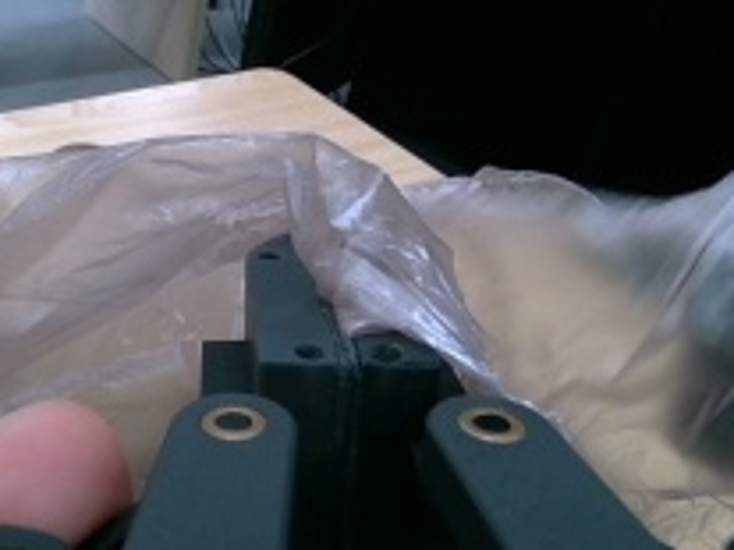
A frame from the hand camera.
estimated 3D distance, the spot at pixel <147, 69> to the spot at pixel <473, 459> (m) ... 2.27
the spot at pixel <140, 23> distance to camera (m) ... 2.20
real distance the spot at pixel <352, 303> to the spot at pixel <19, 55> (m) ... 2.25
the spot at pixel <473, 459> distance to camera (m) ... 0.07
